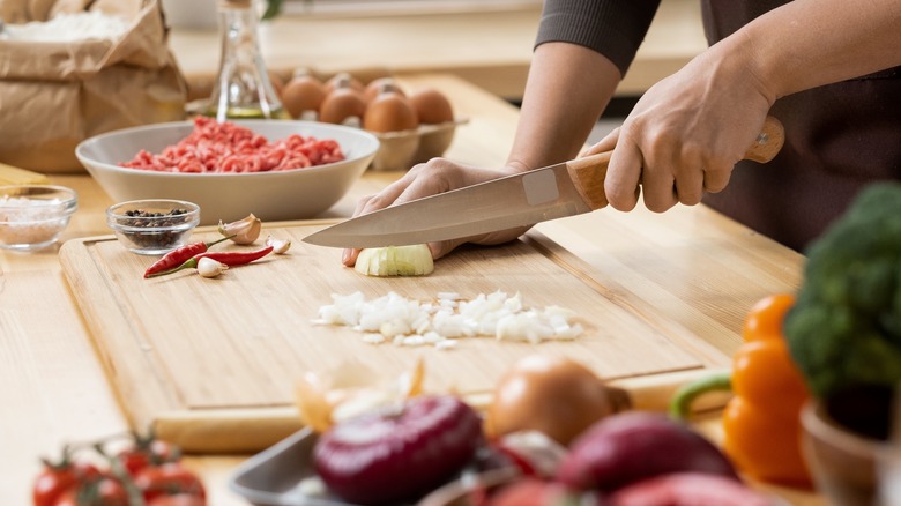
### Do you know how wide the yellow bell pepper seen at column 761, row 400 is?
0.2 feet

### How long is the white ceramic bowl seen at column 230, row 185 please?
0.7 feet

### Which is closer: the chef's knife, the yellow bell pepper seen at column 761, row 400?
The yellow bell pepper

